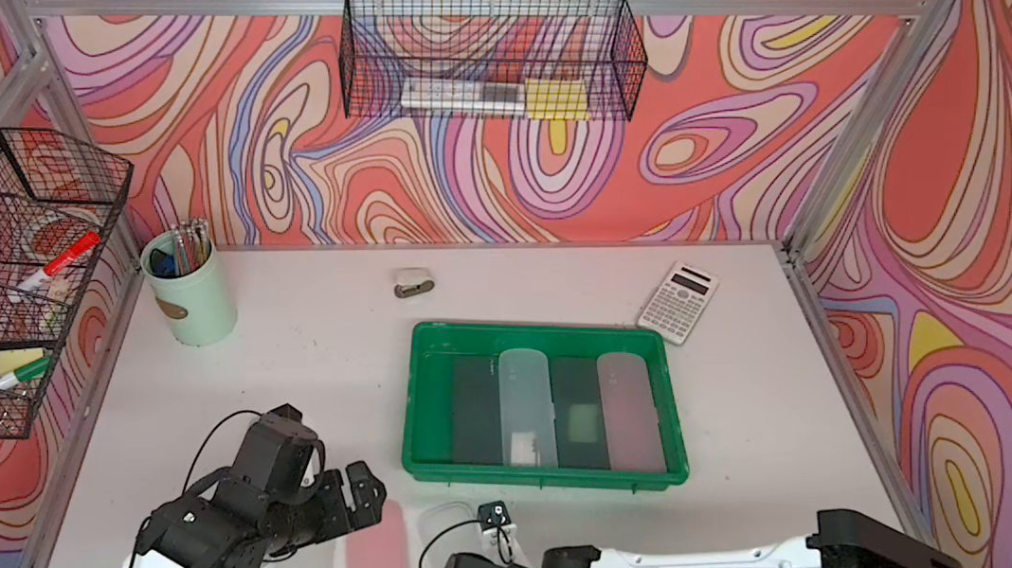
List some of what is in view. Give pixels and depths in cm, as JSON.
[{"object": "grey-pink translucent pencil case", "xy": [637, 443], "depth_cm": 96.6}, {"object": "dark green translucent pencil case", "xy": [575, 379], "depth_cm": 102.6}, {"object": "green plastic storage tray", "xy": [513, 404], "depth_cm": 102.2}, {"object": "frosted white pencil case", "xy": [527, 405], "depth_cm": 101.5}, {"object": "yellow box in basket", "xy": [571, 94], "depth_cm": 93.1}, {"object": "clear box in basket", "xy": [510, 98], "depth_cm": 84.1}]
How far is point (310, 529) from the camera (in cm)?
68.2
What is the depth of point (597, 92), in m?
0.912
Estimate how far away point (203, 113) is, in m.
1.066
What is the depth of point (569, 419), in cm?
99.7
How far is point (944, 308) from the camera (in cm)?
91.0
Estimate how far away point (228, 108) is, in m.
1.063
